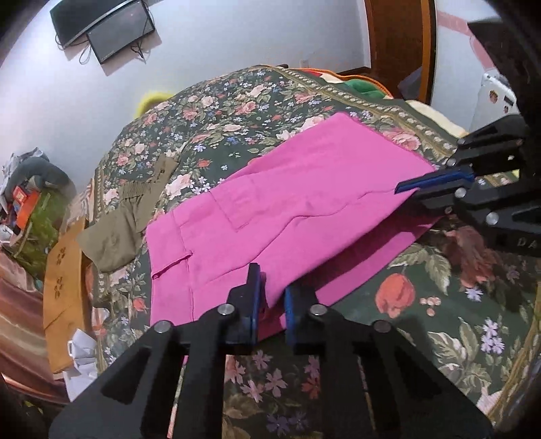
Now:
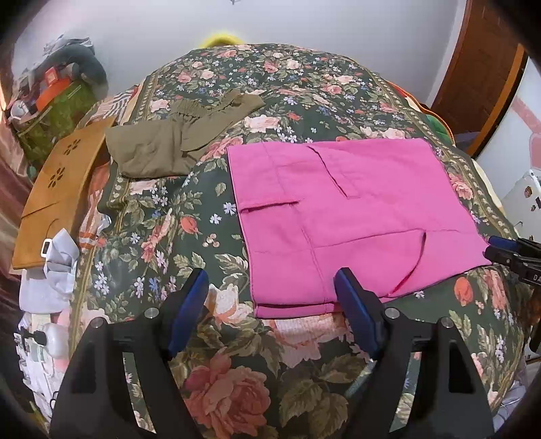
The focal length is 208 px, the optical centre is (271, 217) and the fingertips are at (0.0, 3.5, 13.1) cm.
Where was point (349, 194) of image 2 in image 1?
[237, 224]
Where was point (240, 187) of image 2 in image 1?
[153, 258]
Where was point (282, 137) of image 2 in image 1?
[196, 191]
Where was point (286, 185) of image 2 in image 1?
[185, 241]
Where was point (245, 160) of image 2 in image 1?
[158, 232]
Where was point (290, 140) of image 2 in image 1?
[204, 190]
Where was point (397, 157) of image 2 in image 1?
[312, 147]
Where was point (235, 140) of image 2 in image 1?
[159, 213]
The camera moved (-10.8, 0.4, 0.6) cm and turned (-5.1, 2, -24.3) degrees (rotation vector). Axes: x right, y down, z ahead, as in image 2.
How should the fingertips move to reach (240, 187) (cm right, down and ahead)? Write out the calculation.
Same point in image 1: (153, 258)
Lens distortion: too large to triangulate
Estimated depth ≈ 18.3 cm
Right of the camera = (x - centre x) * depth / focal length = (240 - 271) * 18.3 / 208 = -2.7 cm
Down from the camera = (y - centre y) * depth / focal length = (187 - 217) * 18.3 / 208 = -2.6 cm
From the fingertips = (right, down, depth) - fingertips = (-2.7, -2.6, 18.3) - (0.0, 3.5, 13.1) = (-2.7, -6.1, 5.2) cm
Between the fingers? no
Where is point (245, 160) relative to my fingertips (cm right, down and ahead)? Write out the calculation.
Same point in image 1: (158, 232)
Lens distortion: too large to triangulate
Estimated depth ≈ 20.8 cm
Right of the camera ≈ -2.7 cm
Down from the camera ≈ -5.9 cm
From the fingertips = (right, down, depth) - fingertips = (-2.7, -5.9, 20.8) - (0.0, 3.5, 13.1) = (-2.7, -9.4, 7.7) cm
Between the fingers? no
